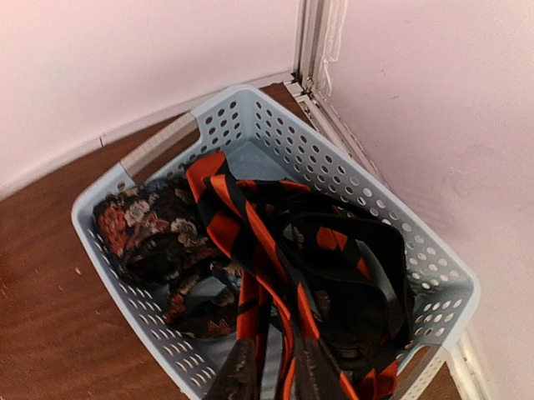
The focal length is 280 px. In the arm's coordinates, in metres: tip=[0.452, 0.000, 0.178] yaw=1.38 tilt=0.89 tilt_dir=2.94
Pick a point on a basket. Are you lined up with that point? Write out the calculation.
Basket: at (265, 142)
Going straight down, the gripper lands at: (274, 340)
Gap right in the picture ≈ -0.005 m
Gap up in the picture ≈ 0.203 m
Picture right, in the arm's axes = (cos(yaw), sin(yaw)) = (cos(1.38), sin(1.38)) = (0.190, 0.982)
Picture up, in the arm's axes = (-sin(yaw), cos(yaw)) = (-0.982, 0.190)
Move = gap right × picture right + gap up × picture up = -0.005 × (0.190, 0.982) + 0.203 × (-0.982, 0.190) = (-0.200, 0.034) m
New position = tip + move = (0.452, 0.000) + (-0.200, 0.034) = (0.252, 0.034) m
Distance to move = √((-0.200)² + 0.034²) = 0.203 m
Lined up (within 0.02 m)? 0.203 ≥ 0.02, so no
